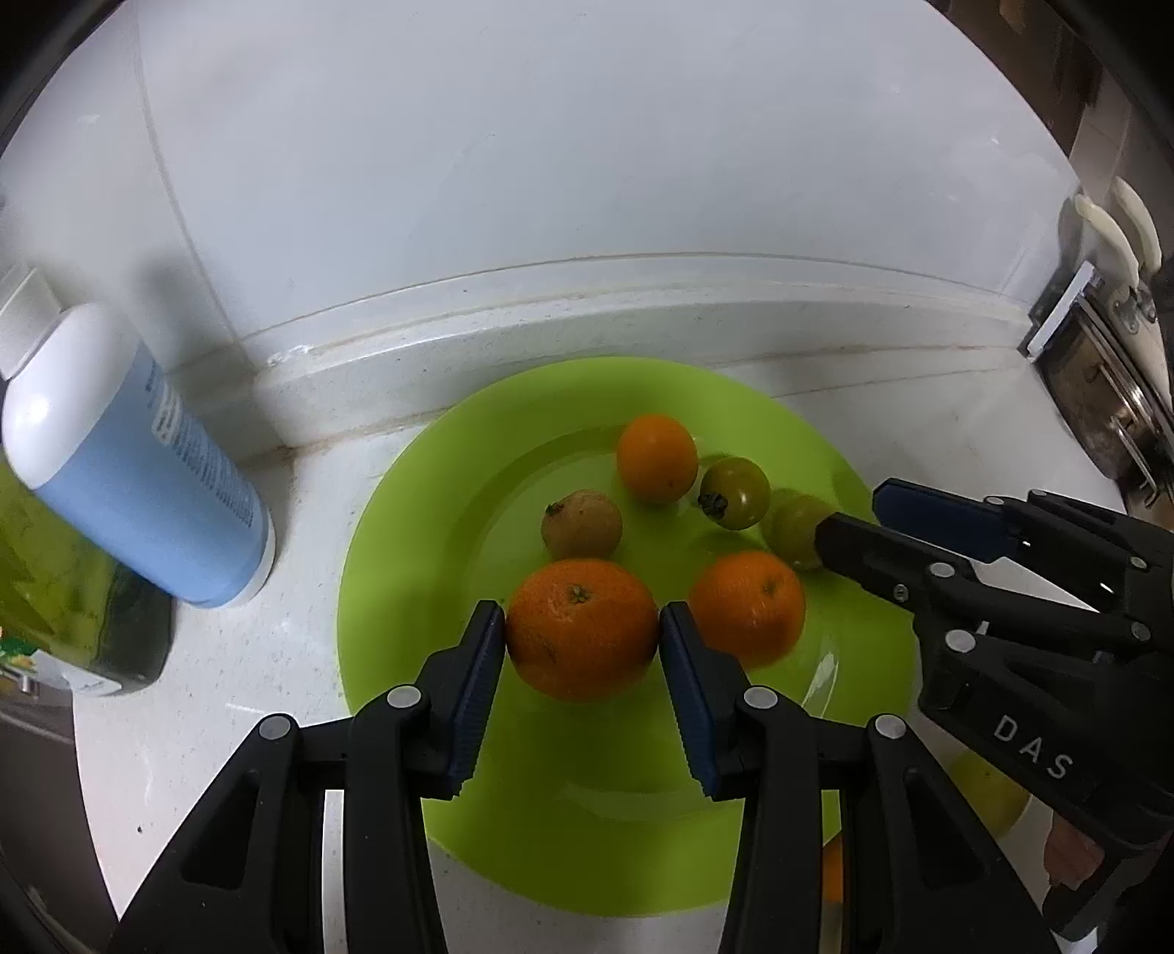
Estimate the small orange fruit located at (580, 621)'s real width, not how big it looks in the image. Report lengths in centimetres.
3.9 centimetres
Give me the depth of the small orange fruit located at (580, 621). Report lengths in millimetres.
105 millimetres
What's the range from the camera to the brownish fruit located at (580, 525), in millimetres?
151 millimetres
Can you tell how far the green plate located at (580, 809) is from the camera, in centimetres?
11.8 centimetres
